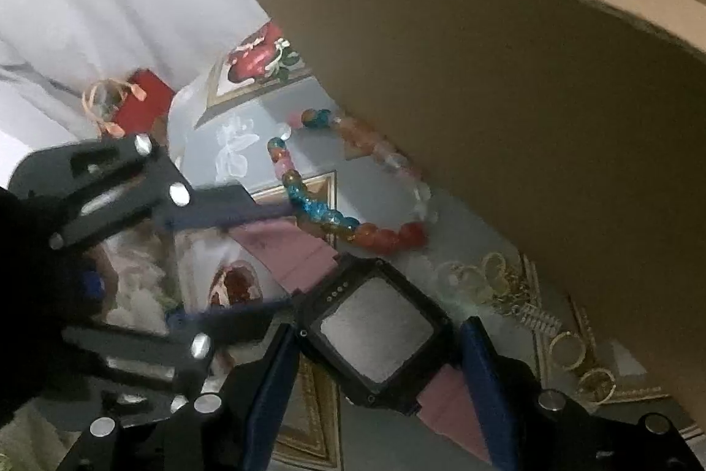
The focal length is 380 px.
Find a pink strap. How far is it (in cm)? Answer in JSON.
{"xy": [296, 257], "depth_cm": 13.6}
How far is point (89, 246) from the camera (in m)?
0.114
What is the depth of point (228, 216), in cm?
12.9
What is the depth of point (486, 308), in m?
0.121
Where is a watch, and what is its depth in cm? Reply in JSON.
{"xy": [385, 341], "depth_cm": 11.2}
